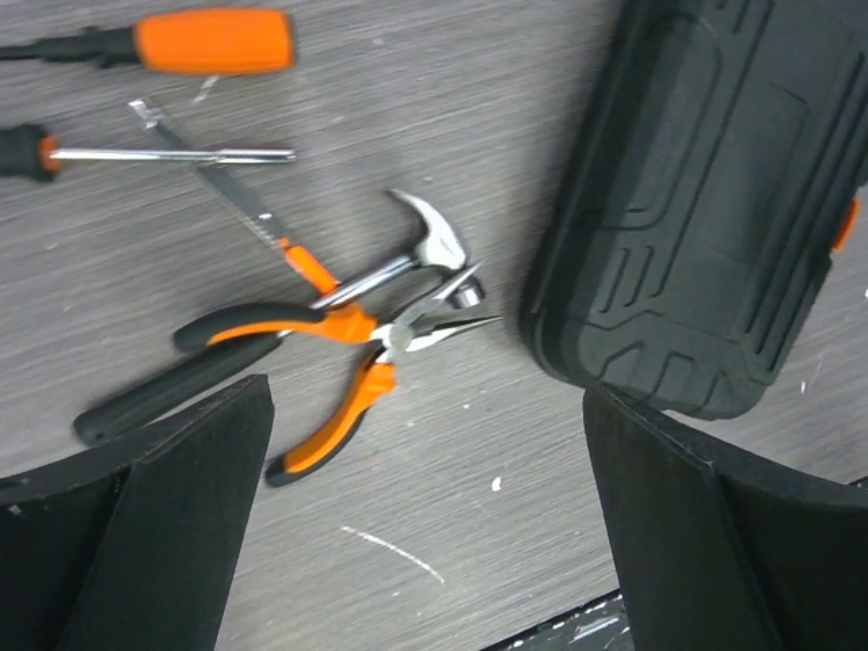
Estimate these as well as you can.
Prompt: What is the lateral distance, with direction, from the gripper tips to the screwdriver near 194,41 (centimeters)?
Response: 10.0 cm to the left

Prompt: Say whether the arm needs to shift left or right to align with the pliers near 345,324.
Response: left

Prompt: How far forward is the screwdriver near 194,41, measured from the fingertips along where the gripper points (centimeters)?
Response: 15.2 cm

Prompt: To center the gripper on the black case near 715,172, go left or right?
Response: right

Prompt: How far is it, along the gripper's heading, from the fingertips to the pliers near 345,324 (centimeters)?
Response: 8.4 cm

